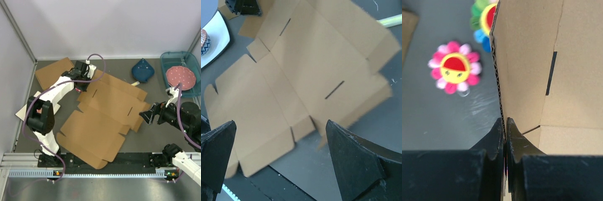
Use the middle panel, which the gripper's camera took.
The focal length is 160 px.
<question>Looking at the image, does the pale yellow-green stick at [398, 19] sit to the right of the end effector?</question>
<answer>Yes</answer>
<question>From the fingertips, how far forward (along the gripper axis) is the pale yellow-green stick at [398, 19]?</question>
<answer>Looks like 31 centimeters.</answer>
